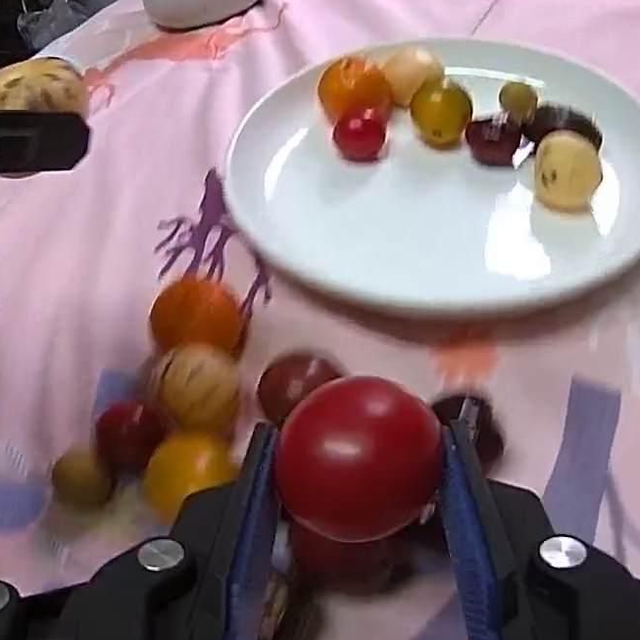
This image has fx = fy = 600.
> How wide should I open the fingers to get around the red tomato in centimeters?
3.0
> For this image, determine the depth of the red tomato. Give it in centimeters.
10.2
